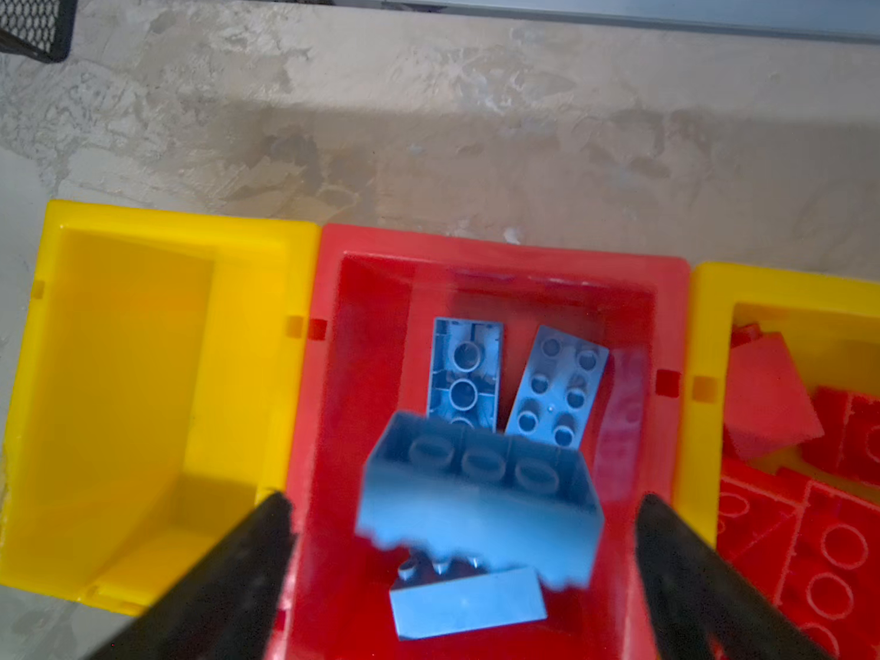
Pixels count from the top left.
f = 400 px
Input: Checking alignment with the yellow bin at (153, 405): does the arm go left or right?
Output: The answer is left.
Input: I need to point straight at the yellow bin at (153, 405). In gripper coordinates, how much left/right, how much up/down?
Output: The gripper should go 15.7cm to the left and 5.0cm down.
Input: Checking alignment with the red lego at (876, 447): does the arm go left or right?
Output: The answer is right.
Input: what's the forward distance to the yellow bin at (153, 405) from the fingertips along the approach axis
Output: 10.1cm in the pointing direction.
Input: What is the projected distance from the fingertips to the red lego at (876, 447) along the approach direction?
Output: Looks like 4.9cm.
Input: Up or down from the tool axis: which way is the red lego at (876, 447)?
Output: In the end effector's frame, pointing straight at the red lego at (876, 447) requires the gripper to move down.
